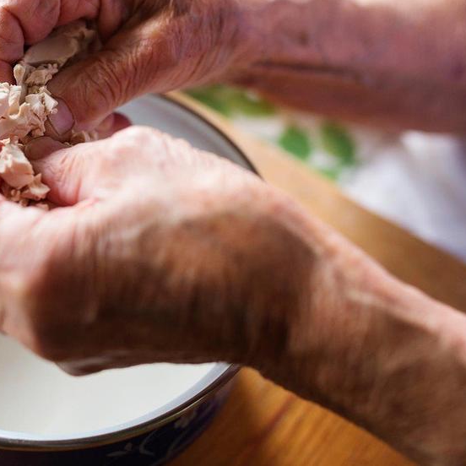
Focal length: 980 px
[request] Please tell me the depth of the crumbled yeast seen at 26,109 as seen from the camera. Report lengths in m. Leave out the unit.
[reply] 0.415
